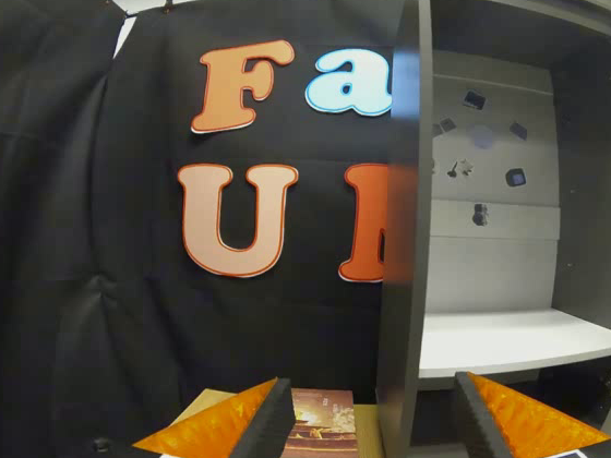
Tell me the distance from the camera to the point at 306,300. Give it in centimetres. 80.5 cm
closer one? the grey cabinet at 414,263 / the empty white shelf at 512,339 the grey cabinet
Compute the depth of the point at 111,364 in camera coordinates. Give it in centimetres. 83.4 cm
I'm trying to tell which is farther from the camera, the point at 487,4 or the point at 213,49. the point at 213,49
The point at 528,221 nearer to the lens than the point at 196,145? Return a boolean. true
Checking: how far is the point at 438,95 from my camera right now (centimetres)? 62.5 cm
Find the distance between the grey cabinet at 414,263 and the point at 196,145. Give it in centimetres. 71.3 cm
